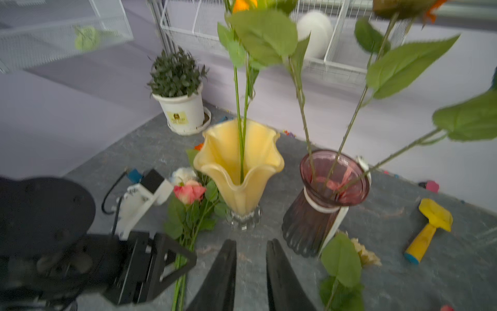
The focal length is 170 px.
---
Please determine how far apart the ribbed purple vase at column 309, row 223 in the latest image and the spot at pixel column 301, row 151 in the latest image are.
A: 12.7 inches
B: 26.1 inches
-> A
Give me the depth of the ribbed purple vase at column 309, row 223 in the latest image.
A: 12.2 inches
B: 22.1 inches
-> A
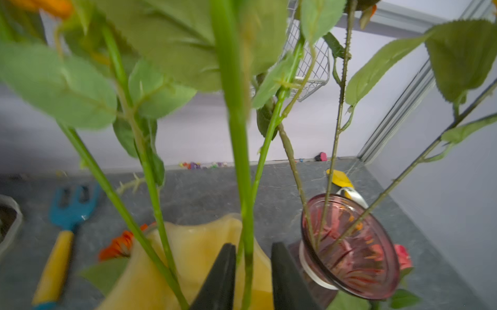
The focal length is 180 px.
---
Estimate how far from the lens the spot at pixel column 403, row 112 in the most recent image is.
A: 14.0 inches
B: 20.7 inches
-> B
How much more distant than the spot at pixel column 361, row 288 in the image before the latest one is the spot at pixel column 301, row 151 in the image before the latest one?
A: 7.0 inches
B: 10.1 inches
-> B
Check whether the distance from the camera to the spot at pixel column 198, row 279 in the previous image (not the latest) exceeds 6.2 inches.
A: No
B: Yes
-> B
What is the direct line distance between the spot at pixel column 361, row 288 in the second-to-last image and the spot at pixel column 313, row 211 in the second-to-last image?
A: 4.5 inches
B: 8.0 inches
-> B
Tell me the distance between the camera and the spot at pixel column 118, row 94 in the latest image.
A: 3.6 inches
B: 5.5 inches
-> A
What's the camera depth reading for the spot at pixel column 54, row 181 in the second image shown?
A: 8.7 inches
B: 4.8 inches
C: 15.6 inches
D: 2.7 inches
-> C
